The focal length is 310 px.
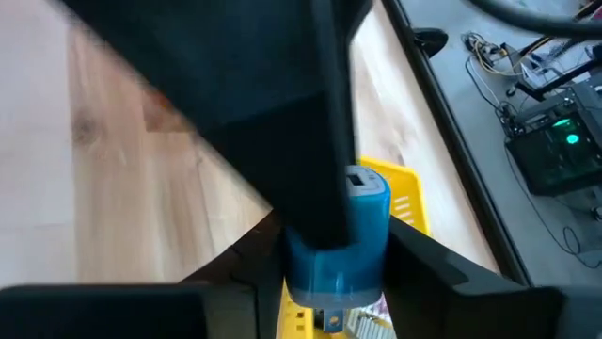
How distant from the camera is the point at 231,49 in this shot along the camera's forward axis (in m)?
0.051

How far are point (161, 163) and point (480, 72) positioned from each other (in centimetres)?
288.9

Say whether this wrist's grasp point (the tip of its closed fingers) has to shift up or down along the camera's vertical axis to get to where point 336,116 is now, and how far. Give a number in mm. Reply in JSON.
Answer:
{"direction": "up", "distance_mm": 29}

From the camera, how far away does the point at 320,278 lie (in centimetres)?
8.0

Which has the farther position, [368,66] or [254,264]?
[368,66]

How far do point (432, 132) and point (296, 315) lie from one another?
312 millimetres

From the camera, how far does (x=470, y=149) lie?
16.06 inches

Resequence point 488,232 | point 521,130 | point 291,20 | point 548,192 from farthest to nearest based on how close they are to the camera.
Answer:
point 521,130
point 548,192
point 488,232
point 291,20

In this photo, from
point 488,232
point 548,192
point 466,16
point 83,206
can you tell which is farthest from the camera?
point 466,16

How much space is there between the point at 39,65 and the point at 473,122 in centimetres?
248.7

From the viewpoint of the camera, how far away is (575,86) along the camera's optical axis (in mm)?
2025

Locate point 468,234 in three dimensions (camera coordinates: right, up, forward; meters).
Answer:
(0.195, -0.072, 0.357)

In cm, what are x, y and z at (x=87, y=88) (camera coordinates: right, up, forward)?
(-15.1, 5.9, 21.3)

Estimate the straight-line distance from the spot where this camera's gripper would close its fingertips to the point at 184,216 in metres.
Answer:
0.138

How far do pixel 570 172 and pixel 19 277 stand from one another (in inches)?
104.36

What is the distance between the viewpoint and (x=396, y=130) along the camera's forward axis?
1.205 ft

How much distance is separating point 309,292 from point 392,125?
12.49 inches

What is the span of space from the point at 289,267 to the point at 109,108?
199 millimetres

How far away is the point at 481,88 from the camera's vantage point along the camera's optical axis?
2.416 m

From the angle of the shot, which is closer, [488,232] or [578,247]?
[488,232]

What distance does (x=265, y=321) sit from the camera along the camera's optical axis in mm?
70

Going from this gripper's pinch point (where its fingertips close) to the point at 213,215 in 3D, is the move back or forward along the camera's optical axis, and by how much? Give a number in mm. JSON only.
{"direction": "forward", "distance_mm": 113}

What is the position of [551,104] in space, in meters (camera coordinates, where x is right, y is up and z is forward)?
(1.735, 0.465, 2.110)

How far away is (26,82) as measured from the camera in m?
0.196

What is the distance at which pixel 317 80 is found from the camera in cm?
5.2

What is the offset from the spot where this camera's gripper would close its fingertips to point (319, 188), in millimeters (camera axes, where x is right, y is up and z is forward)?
(-7, 15, -46)

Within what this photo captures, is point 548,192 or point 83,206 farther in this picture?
point 548,192
